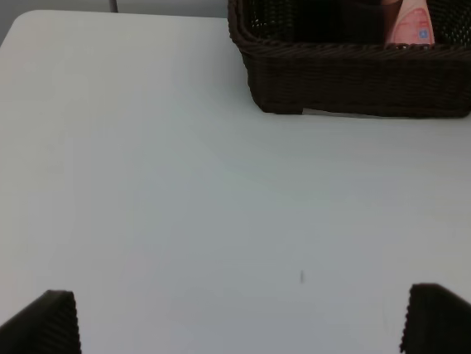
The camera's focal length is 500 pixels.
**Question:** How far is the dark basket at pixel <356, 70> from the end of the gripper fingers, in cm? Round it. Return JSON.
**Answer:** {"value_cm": 39}

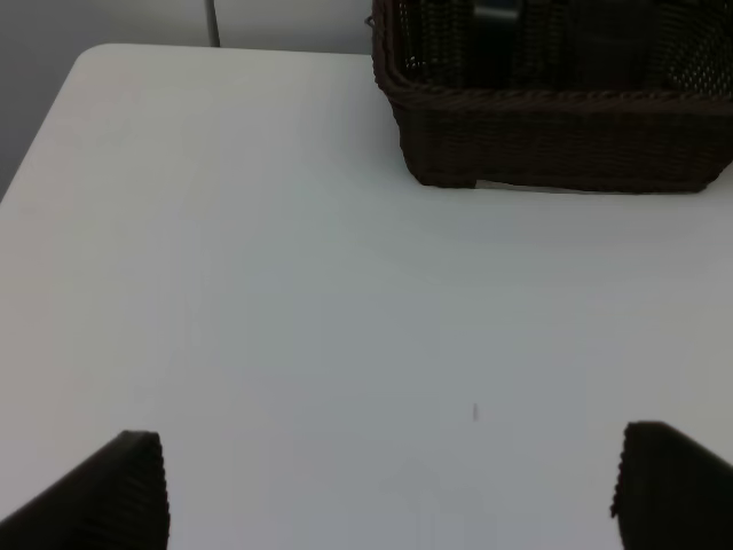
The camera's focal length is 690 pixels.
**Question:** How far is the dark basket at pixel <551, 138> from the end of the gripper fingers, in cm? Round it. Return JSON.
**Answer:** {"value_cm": 40}

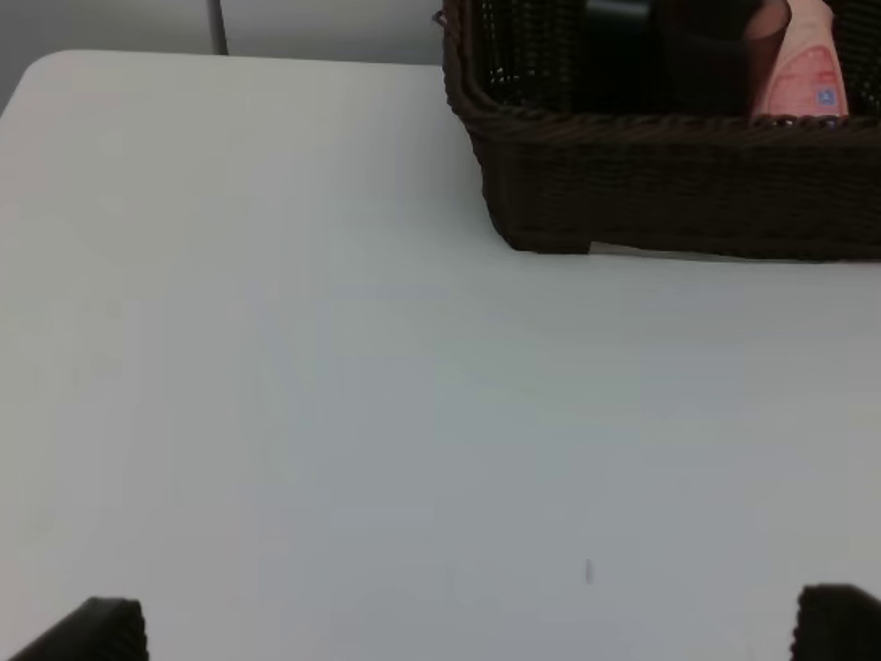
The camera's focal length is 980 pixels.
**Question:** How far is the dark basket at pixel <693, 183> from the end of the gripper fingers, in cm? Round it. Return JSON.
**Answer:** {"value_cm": 40}

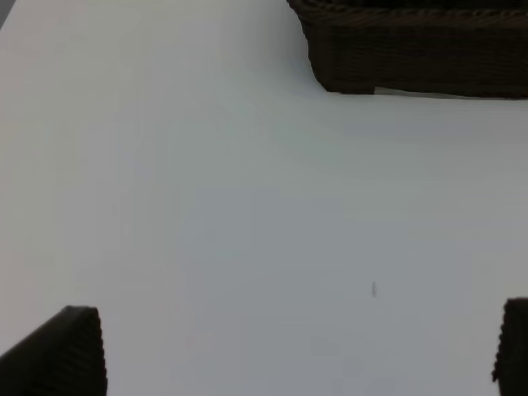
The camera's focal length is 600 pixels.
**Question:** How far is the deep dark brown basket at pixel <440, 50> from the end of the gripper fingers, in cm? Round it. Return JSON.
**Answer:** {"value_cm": 40}

